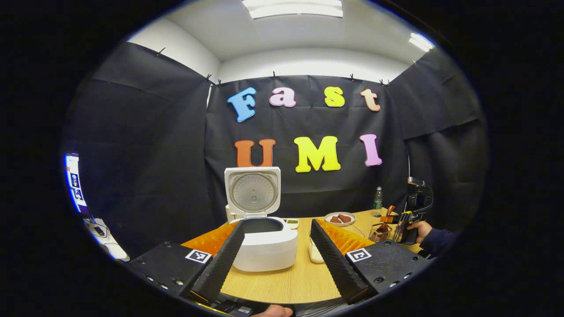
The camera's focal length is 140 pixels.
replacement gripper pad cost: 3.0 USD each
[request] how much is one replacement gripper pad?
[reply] One replacement gripper pad costs 3.0 USD.
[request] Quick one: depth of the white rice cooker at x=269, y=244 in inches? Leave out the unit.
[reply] 11.7
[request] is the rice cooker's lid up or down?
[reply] up, wide open
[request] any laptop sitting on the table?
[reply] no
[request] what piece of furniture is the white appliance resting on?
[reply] table
